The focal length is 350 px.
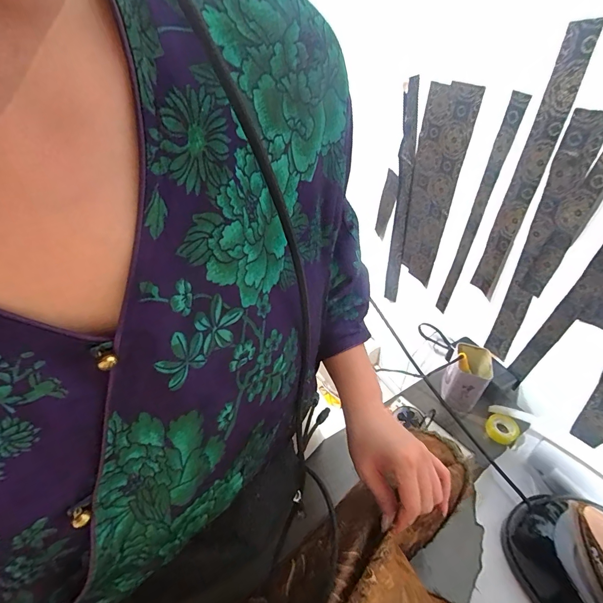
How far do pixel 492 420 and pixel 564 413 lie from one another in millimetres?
126

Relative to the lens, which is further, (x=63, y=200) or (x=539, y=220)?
(x=539, y=220)

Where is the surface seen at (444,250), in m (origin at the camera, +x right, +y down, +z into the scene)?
(0.310, -0.110, 0.757)

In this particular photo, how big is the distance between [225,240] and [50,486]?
154 mm

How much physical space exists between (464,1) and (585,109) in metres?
0.288

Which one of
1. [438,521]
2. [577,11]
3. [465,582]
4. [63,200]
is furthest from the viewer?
[465,582]

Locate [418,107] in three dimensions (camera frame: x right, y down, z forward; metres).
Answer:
(0.230, -0.382, 0.686)

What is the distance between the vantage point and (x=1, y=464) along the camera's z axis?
0.538 ft

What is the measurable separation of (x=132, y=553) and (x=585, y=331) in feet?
2.142

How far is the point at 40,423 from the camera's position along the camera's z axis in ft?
0.552

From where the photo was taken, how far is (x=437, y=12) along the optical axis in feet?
2.010

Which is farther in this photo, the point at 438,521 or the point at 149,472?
the point at 438,521

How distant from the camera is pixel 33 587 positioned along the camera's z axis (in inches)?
8.01

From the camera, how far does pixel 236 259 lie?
0.633ft

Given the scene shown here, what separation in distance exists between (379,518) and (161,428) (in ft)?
0.914

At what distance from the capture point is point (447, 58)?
606 millimetres

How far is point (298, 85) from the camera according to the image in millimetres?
192

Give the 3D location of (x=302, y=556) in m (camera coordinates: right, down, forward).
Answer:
(0.001, 0.277, 0.379)

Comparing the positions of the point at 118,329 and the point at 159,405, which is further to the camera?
the point at 159,405

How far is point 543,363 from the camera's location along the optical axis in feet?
2.107

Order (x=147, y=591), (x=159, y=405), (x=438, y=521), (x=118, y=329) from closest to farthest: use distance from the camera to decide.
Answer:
(x=118, y=329) < (x=159, y=405) < (x=147, y=591) < (x=438, y=521)

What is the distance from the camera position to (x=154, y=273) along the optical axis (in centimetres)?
17.0

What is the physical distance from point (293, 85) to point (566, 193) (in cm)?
51.0
